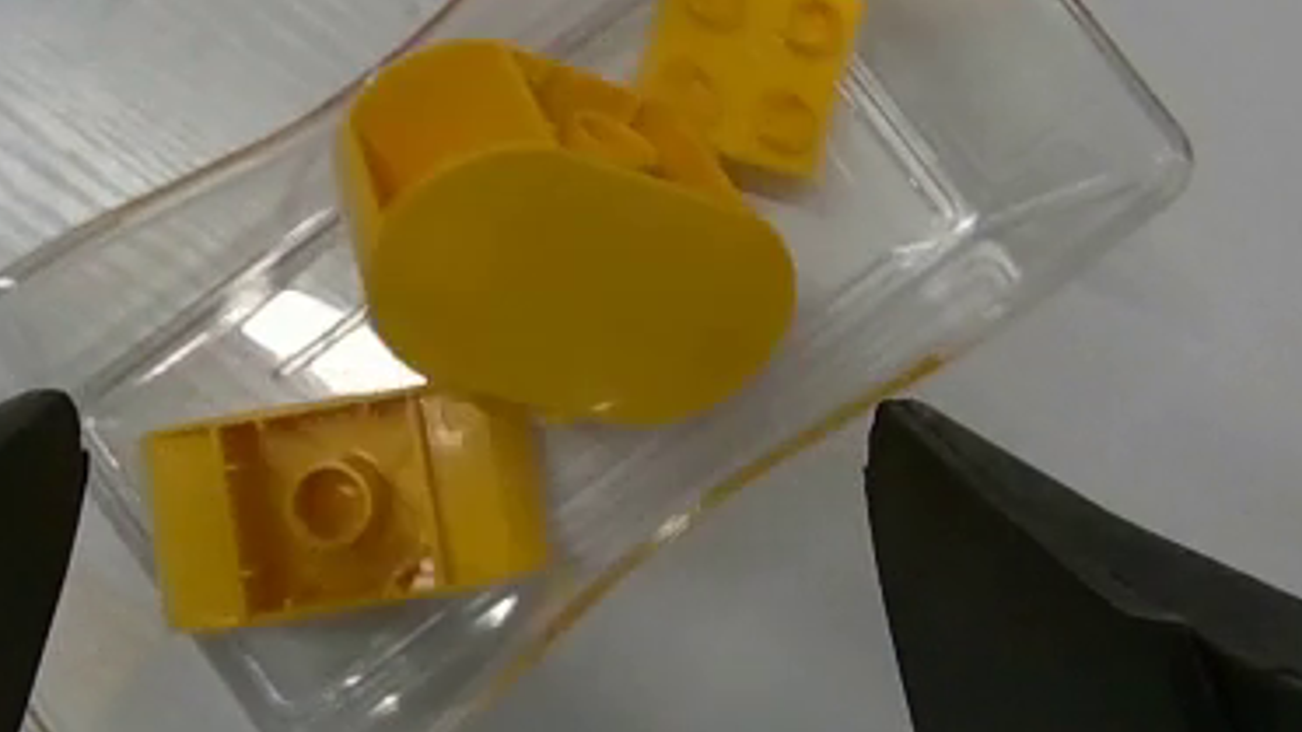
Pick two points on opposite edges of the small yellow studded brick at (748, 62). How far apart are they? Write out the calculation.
Actual size ≈ 3.1 cm
Opposite edges: (651, 35), (839, 89)
Apparent size = √((839 − 651)² + (89 − 35)²) = 196 px
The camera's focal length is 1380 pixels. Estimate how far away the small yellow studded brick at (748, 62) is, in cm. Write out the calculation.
Distance from the camera = focal length × actual size ÷ apparent size = 1380 × 3.1 ÷ 196 = 21.8 cm
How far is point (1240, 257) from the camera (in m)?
0.235
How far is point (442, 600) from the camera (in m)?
0.229
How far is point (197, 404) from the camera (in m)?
0.232
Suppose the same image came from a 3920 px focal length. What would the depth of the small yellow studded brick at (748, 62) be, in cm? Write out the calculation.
Distance from the camera = focal length × actual size ÷ apparent size = 3920 × 3.1 ÷ 196 = 62.0 cm
